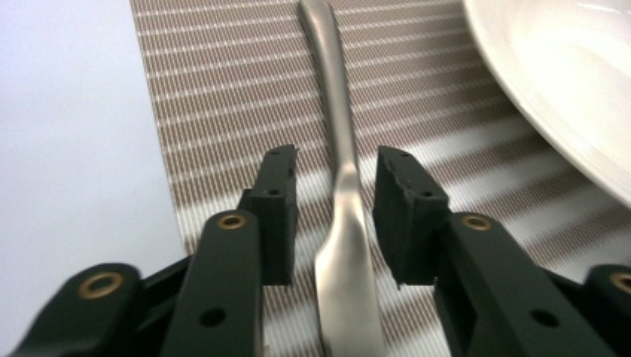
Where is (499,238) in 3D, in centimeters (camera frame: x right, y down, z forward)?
(3.9, 1.3, 6.8)

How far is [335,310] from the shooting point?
0.106 m

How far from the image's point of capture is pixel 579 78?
17.6 centimetres

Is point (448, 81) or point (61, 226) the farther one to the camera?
point (448, 81)

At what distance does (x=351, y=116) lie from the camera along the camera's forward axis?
0.466ft

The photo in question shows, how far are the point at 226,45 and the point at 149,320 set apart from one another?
12.7 cm

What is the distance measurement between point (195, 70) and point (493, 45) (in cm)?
12.5

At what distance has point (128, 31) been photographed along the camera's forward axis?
144 mm

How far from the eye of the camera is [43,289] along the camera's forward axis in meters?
0.096

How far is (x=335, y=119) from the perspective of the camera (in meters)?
0.138

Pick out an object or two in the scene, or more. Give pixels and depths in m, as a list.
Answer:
- striped placemat [223, 89]: 0.139 m
- knife [343, 223]: 0.109 m

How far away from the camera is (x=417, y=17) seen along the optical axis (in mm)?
185

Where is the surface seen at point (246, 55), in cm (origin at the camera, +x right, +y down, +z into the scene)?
(-3.2, -5.7, 15.0)

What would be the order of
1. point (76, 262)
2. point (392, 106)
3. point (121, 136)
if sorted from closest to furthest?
1. point (76, 262)
2. point (121, 136)
3. point (392, 106)

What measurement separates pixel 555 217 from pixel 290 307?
12.1 centimetres

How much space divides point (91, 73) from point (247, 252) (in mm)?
118

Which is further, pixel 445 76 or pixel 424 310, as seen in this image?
pixel 445 76

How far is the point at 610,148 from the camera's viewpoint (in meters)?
0.156
